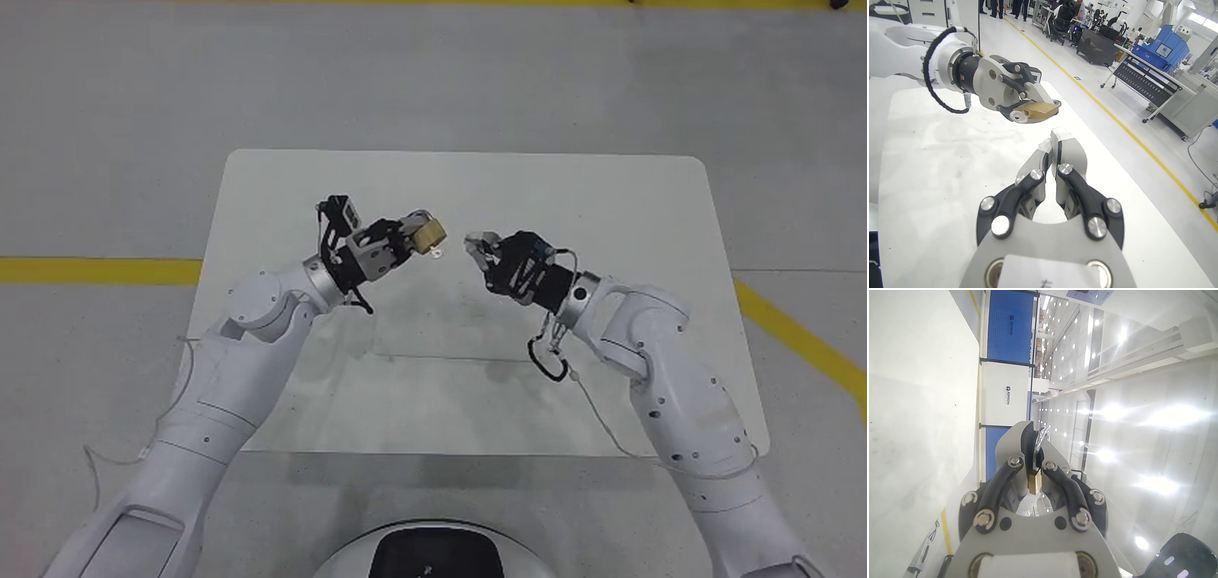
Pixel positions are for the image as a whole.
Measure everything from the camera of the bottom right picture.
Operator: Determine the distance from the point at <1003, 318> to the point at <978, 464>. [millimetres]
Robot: Best guess: 3383 millimetres.
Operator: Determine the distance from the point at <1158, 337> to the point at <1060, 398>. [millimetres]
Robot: Best guess: 5197 millimetres.
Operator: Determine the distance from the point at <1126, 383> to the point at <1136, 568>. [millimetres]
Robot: Best guess: 5962 millimetres.
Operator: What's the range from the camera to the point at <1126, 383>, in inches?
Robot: It's about 177.8 inches away.
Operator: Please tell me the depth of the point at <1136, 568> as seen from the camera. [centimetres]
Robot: I'd say 348.7 centimetres.
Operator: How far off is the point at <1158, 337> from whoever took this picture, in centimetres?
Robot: Approximately 341.6 centimetres.
